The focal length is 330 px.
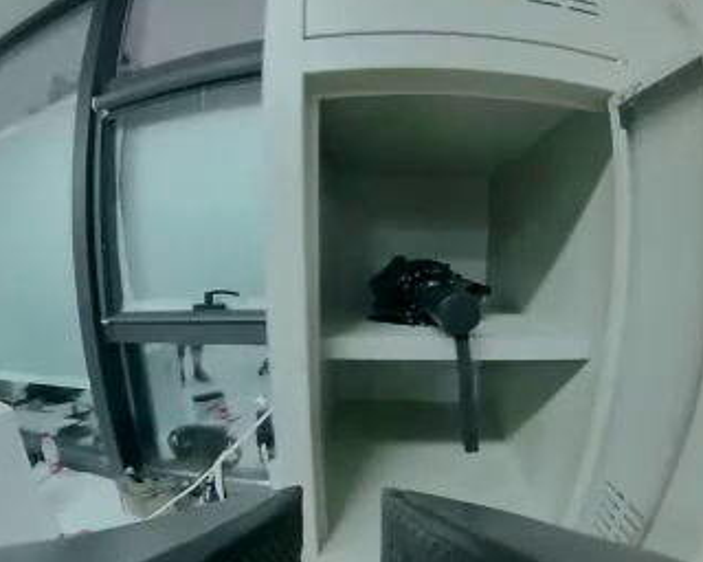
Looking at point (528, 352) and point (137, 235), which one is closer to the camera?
point (528, 352)

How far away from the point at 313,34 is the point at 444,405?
62.5 cm

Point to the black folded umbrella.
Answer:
[422, 297]

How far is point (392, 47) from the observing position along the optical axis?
8.95 inches

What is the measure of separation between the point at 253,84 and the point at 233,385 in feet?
3.312

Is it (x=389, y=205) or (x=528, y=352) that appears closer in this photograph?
(x=528, y=352)

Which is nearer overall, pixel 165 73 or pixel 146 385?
pixel 165 73

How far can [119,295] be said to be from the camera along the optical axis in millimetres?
1077

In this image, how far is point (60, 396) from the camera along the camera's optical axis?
1.214 meters

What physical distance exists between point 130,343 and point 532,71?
139.4 centimetres

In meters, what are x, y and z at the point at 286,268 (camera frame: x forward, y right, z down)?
(0.242, -0.047, -0.009)

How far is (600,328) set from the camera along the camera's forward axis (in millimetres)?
261

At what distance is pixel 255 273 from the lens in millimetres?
1027

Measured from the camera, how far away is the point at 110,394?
1.021 m

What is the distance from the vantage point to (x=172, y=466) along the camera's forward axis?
3.735ft

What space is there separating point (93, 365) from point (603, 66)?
1.449 meters

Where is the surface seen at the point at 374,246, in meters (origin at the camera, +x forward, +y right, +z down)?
(0.640, 0.044, -0.066)

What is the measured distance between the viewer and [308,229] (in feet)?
0.803
